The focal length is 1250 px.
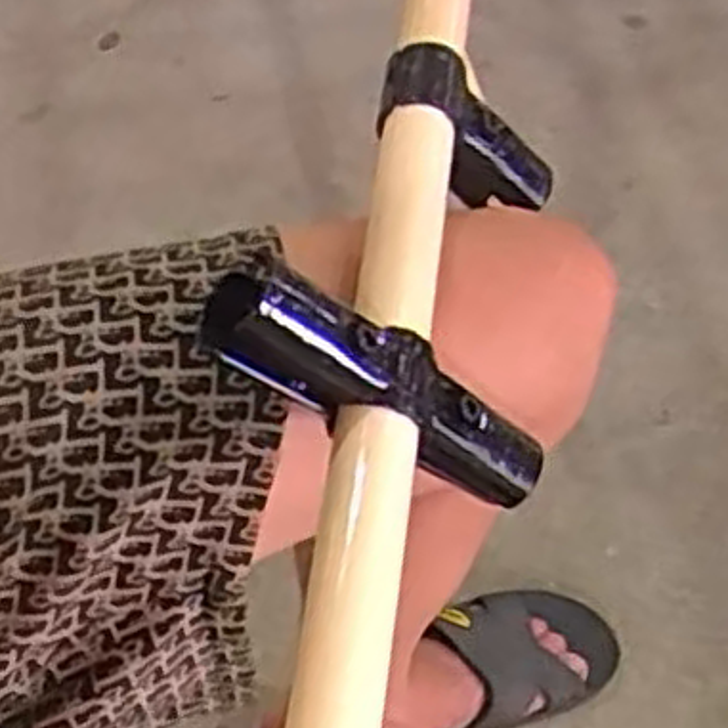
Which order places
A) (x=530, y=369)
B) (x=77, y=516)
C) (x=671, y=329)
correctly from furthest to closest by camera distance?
1. (x=671, y=329)
2. (x=530, y=369)
3. (x=77, y=516)

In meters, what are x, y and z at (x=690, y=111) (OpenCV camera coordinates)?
(0.311, -0.240, 1.234)

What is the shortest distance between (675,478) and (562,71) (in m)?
0.465

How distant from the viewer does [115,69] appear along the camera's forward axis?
1199 millimetres

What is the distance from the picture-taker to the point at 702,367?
1.099m

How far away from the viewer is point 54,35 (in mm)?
1208

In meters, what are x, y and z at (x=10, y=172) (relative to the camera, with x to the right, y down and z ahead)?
(-0.328, -0.177, 1.149)

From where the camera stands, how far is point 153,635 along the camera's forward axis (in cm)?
46.7

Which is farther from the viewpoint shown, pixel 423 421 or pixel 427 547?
pixel 427 547

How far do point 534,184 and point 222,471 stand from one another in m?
0.178

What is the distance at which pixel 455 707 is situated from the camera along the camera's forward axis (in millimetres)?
830

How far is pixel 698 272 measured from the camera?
3.838ft

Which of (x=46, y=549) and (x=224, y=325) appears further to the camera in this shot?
(x=46, y=549)

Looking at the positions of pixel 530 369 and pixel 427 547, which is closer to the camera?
pixel 530 369

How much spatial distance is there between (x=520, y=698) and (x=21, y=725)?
47.7cm

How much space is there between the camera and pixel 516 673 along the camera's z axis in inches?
34.22

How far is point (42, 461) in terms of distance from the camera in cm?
41.7

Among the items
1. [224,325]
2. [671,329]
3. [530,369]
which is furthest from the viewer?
[671,329]

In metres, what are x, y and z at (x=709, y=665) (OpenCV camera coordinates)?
(0.255, 0.224, 0.930)

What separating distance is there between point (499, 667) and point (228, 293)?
552 mm

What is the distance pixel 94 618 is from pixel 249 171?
783 mm

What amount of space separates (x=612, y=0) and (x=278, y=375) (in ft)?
3.376

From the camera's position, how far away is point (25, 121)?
1169mm
